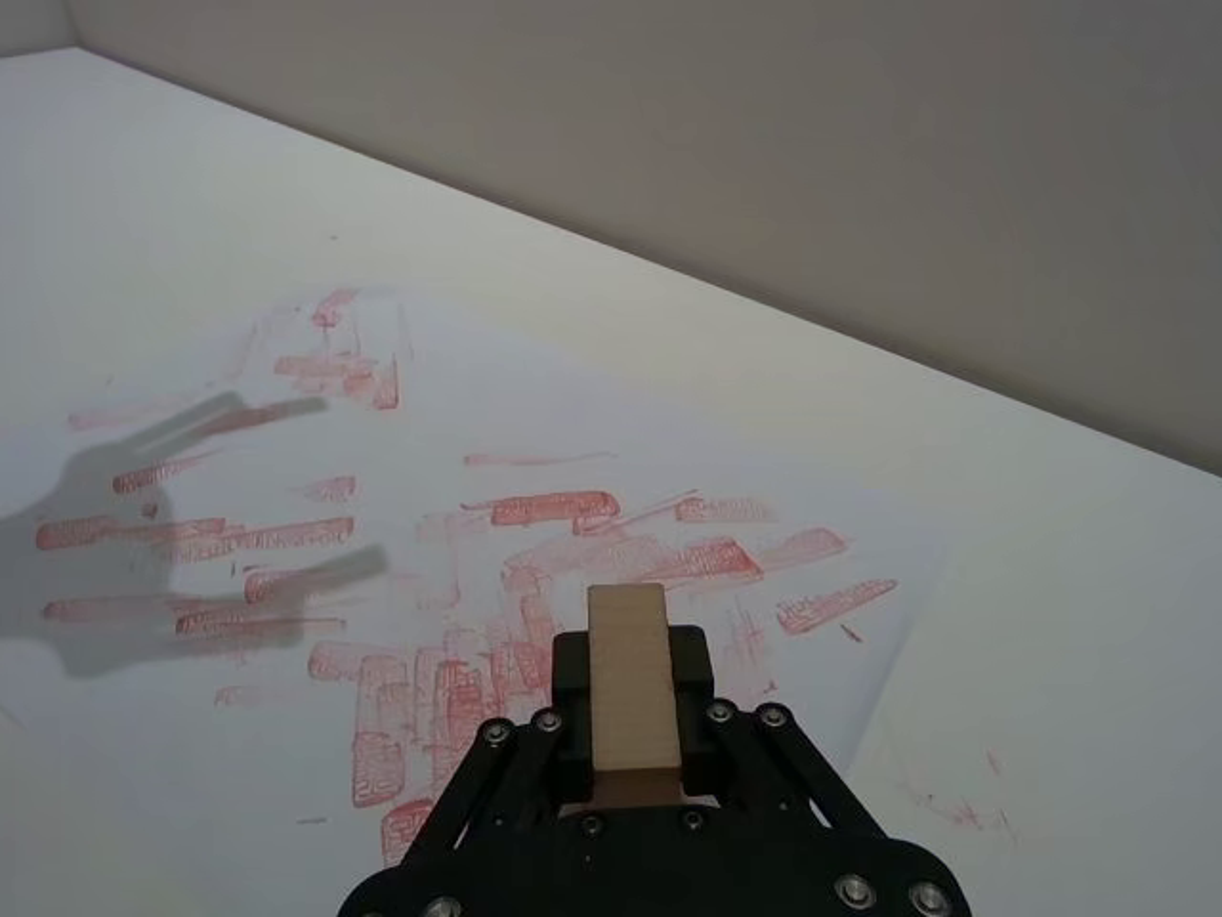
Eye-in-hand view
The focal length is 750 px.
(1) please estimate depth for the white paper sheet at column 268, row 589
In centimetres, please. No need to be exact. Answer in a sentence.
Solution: The white paper sheet at column 268, row 589 lies at roughly 22cm from the camera.
